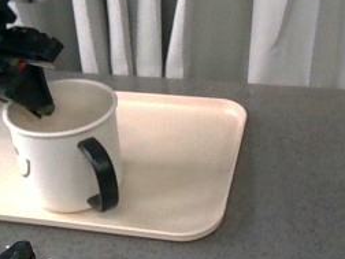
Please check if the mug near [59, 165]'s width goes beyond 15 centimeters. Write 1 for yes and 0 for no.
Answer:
0
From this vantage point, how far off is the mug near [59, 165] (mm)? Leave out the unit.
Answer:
433
